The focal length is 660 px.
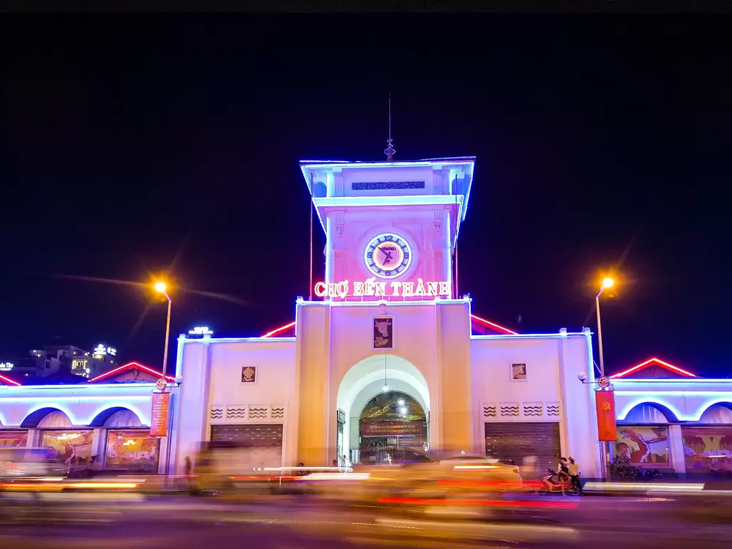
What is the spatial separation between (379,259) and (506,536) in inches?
874

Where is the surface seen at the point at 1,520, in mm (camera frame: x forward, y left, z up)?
(15018, 8019, -5413)

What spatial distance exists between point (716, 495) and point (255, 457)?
17.7m

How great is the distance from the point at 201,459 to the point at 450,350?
528 inches

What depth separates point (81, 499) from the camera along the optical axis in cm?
1877

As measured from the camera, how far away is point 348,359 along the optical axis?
30365mm

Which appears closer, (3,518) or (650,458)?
(3,518)

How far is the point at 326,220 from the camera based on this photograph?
34653mm

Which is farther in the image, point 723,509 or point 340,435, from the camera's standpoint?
point 340,435

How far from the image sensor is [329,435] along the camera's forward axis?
29.3 meters

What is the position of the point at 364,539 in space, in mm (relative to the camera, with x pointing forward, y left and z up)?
(11788, 26, -4740)

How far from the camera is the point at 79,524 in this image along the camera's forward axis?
1398 centimetres

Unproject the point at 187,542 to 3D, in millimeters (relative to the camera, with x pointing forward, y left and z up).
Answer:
(11394, 3018, -4548)

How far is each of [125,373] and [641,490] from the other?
83.2ft

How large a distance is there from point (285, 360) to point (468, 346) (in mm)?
8739

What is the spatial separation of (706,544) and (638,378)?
21656 mm

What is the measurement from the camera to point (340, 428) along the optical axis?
1261 inches

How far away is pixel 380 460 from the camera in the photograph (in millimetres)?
34202

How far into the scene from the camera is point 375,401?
119 feet

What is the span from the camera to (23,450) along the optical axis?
61.1 ft

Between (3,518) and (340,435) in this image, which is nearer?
(3,518)
